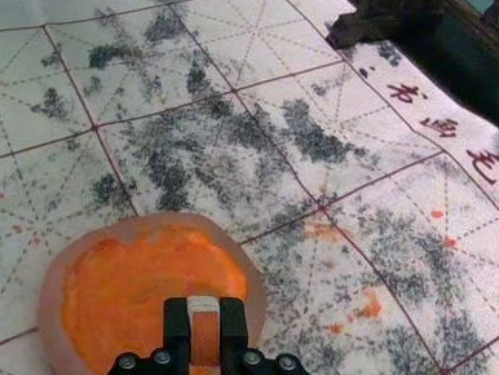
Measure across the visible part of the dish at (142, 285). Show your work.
Actual span ≈ 10.2 cm
Edge pixels: (38, 332), (251, 261)
Span in pixels = √((251 - 38)² + (332 - 261)²) = 225 px
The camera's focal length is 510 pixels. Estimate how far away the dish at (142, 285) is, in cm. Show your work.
Depth = focal length × actual span / span in pixels = 510 × 10.2 / 225 = 23.1 cm
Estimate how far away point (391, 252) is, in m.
0.27
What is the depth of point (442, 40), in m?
0.40
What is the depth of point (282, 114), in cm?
33.2
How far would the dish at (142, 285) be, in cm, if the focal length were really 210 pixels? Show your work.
Depth = focal length × actual span / span in pixels = 210 × 10.2 / 225 = 9.5 cm
